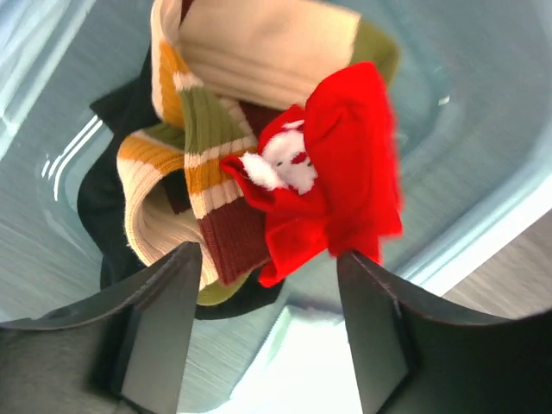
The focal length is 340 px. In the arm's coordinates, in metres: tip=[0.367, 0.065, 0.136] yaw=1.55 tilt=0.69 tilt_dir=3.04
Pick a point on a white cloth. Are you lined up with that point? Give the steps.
White cloth: pixel (302, 373)
Spot straight below the gripper: (264, 224)
Gap right in the picture ≈ 0.034 m
Gap up in the picture ≈ -0.145 m
Picture right, in the arm's axes = (cos(yaw), sin(yaw)) = (cos(1.55), sin(1.55)) = (0.021, 1.000)
Picture up, in the arm's axes = (-sin(yaw), cos(yaw)) = (-1.000, 0.021)
Move = gap right * picture right + gap up * picture up = 0.034 * (0.021, 1.000) + (-0.145) * (-1.000, 0.021) = (0.146, 0.031) m
New position = tip + move = (0.367, 0.065) + (0.146, 0.031) = (0.513, 0.096) m
Distance to move = sqrt(0.146^2 + 0.031^2) = 0.149 m
Lined up (within 0.02 m)? 0.149 >= 0.02, so no
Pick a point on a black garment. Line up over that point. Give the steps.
Black garment: pixel (125, 109)
Spot straight below the gripper: (264, 224)
Gap right in the picture ≈ -0.092 m
Gap up in the picture ≈ 0.068 m
Picture right, in the arm's axes = (cos(yaw), sin(yaw)) = (cos(1.55), sin(1.55)) = (0.021, 1.000)
Picture up, in the arm's axes = (-sin(yaw), cos(yaw)) = (-1.000, 0.021)
Move = gap right * picture right + gap up * picture up = -0.092 * (0.021, 1.000) + 0.068 * (-1.000, 0.021) = (-0.070, -0.091) m
New position = tip + move = (0.367, 0.065) + (-0.070, -0.091) = (0.297, -0.026) m
Distance to move = sqrt((-0.070)^2 + (-0.091)^2) = 0.115 m
Lined up already (within 0.02 m)? 0.115 >= 0.02, so no
